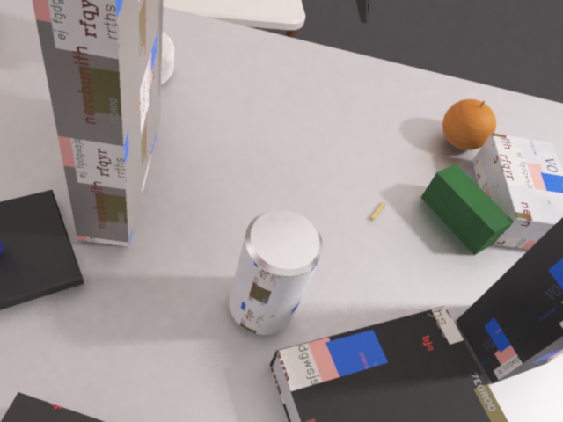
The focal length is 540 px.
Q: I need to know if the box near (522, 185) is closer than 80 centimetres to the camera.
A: yes
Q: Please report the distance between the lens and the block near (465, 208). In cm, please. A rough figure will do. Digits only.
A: 62
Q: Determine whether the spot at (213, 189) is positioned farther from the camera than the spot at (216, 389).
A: yes
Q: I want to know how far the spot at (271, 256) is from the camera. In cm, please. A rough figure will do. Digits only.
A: 43
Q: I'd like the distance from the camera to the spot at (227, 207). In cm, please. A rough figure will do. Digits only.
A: 60
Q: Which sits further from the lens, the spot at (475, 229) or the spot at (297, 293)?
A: spot at (475, 229)
